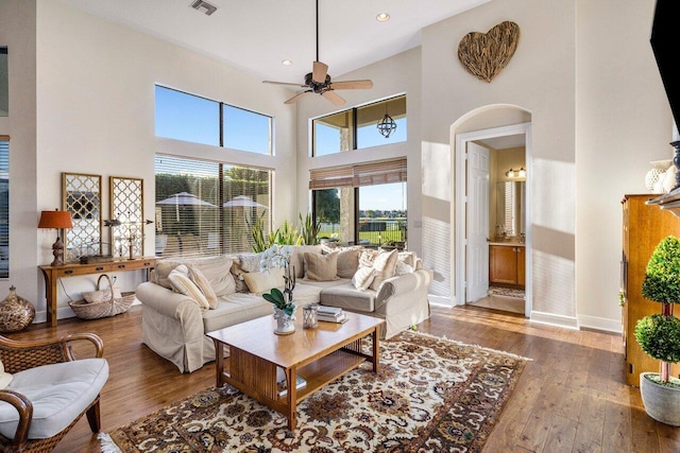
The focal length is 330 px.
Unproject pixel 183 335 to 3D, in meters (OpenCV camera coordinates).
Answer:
(-1.36, 0.95, 2.90)

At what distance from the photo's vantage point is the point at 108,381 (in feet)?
8.91

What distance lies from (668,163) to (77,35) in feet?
22.6

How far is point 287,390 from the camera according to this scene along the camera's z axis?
209 centimetres

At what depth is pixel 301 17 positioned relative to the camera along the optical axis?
4688 mm

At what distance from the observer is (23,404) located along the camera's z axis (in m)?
1.46

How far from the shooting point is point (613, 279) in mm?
3922

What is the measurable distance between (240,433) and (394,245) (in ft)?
14.6

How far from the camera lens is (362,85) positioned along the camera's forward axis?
3.58 meters

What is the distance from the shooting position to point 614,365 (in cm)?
296

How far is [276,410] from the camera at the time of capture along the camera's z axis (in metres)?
2.12

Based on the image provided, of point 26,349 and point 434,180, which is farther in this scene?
point 434,180

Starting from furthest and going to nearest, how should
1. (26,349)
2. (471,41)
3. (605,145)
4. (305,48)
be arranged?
1. (305,48)
2. (471,41)
3. (605,145)
4. (26,349)

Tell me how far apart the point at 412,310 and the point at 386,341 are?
0.69m

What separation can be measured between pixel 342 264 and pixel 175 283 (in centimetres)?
229

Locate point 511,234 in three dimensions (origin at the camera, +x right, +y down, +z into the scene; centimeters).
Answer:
(349, 17, 680)

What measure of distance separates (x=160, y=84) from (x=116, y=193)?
191 cm

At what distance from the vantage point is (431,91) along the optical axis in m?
5.04

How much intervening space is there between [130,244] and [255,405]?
12.0ft

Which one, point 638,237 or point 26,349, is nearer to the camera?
point 26,349

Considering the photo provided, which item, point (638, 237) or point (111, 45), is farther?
point (111, 45)

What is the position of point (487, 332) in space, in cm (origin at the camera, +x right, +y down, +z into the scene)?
(170, 123, 386)

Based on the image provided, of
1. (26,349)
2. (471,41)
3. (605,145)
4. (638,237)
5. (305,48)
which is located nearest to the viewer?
(26,349)
